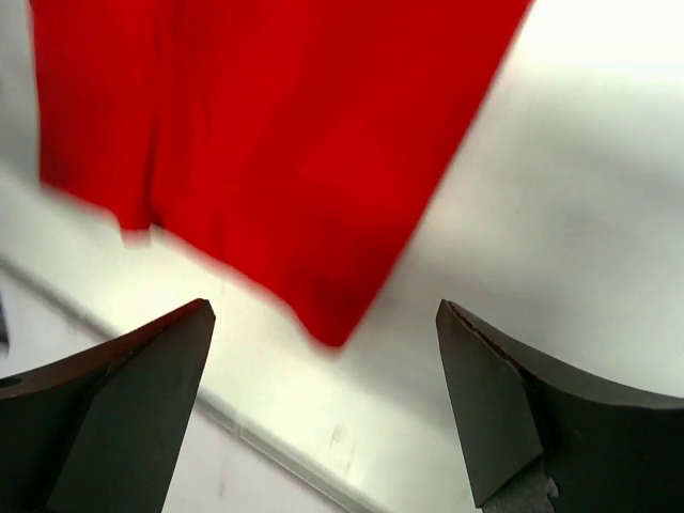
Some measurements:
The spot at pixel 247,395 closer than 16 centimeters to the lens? No.
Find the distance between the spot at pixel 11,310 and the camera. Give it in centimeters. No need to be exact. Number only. 37
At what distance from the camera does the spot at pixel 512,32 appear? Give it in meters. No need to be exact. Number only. 0.14
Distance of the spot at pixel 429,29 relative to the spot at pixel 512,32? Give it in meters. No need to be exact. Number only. 0.03
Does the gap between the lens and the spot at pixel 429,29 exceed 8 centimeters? Yes.
